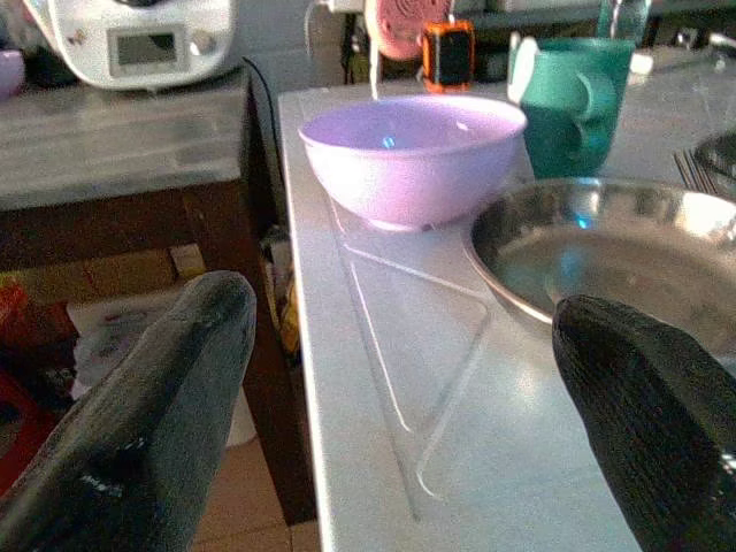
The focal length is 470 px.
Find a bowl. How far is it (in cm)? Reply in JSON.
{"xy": [407, 161], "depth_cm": 24.6}
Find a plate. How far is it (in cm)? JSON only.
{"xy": [650, 246], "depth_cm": 25.8}
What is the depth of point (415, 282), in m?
0.26
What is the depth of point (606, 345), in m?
0.08
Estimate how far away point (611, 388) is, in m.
0.08
